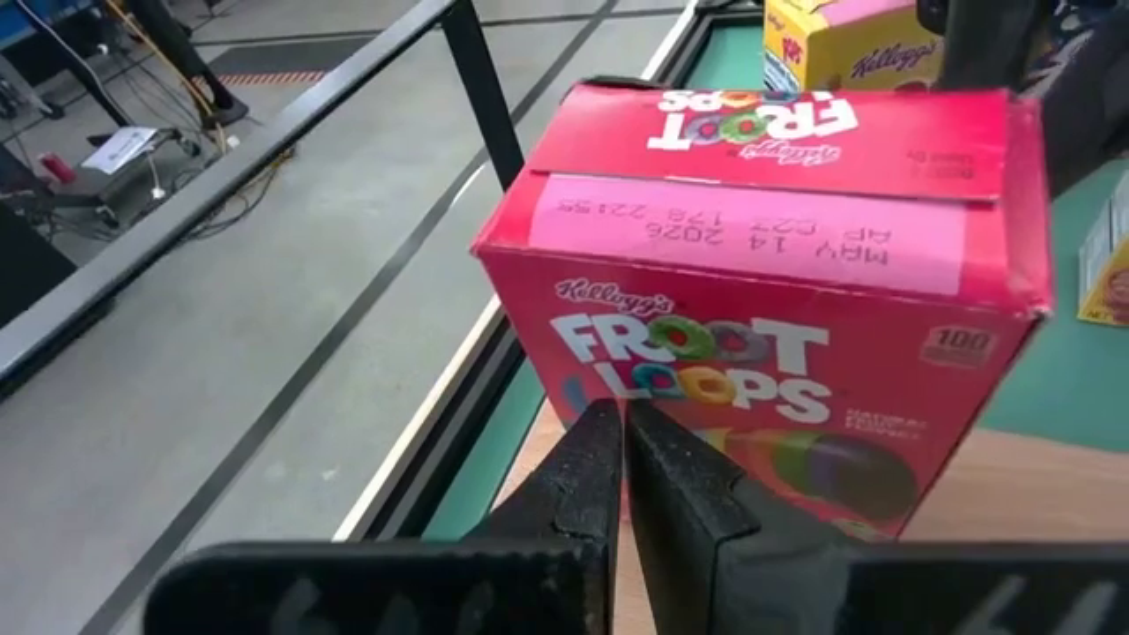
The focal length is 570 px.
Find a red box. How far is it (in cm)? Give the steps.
Position in the image: (762, 253)
Endpoints: (506, 307), (1044, 316)
Span in the image = √((1044 - 506)² + (316 - 307)²) = 538 px
True span ≈ 7.2 cm
Distance from the camera = focal length · true span / span in the image = 570 · 7.2 / 538 = 7.6 cm
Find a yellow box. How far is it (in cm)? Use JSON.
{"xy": [840, 43], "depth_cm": 21.1}
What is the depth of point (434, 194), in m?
2.02
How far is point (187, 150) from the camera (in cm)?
261.2
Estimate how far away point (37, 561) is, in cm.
135.1
